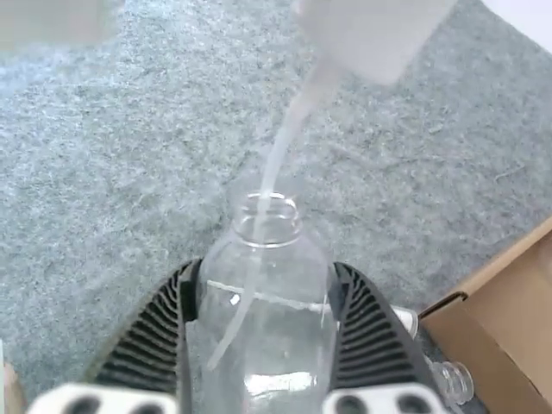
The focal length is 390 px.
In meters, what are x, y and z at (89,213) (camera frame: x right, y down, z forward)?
(-0.121, 0.004, 0.243)

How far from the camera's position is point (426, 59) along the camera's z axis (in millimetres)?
351

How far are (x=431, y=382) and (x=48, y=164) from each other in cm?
26.4

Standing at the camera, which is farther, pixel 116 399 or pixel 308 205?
pixel 308 205

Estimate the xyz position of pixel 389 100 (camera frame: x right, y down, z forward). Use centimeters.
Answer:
(8.7, -8.8, 31.9)

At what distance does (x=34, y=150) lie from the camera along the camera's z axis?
0.859 feet

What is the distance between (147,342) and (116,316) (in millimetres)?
138

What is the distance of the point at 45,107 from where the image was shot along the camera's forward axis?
0.920ft

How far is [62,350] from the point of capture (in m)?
0.204

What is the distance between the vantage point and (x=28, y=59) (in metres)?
0.303

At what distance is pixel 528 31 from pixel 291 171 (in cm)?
29.4

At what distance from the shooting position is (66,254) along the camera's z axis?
0.230 metres

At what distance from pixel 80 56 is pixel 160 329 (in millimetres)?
293

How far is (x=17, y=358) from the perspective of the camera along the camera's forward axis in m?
0.202

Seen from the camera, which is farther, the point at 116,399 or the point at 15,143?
the point at 15,143

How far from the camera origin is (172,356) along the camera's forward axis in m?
0.091

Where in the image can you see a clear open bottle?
[260, 346]

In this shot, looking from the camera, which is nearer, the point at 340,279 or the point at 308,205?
the point at 340,279
